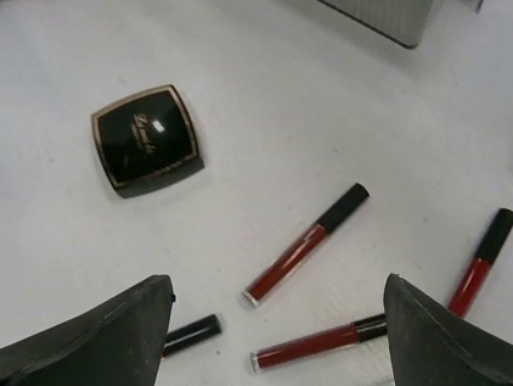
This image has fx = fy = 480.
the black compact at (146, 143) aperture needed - 7 centimetres
